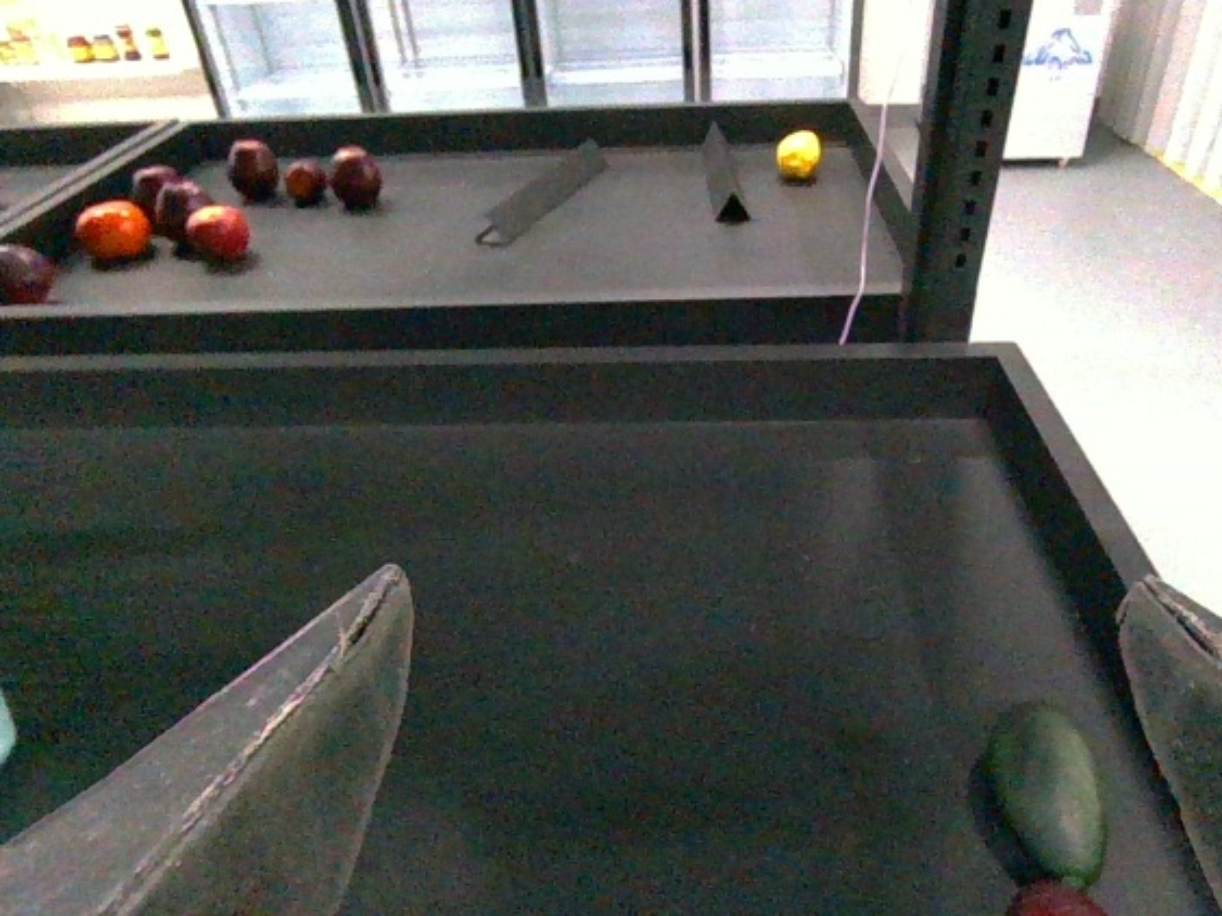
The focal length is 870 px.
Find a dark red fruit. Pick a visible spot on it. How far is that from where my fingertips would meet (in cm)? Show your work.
Where the fingertips would meet: pixel (762, 604), depth ~ 10.0 cm
Dark red fruit: pixel (252, 170), depth ~ 133.5 cm
Forward = object depth - fingertip depth = 133.5 - 10.0 = 123.5 cm
Right of the fingertips ~ -69.5 cm
Down from the fingertips ~ -39.5 cm
Distance = sqrt(forward**2 + right**2 + down**2) = sqrt(123.5**2 + (-69.5)**2 + (-39.5)**2) = 147.1 cm
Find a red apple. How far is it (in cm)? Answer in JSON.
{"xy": [220, 231], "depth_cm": 112.8}
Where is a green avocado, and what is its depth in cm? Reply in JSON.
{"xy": [1038, 762], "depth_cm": 46.7}
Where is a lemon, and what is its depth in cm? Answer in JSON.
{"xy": [797, 150], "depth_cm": 134.7}
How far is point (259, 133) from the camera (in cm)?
148.9
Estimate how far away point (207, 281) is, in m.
1.098
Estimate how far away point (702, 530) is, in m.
0.699
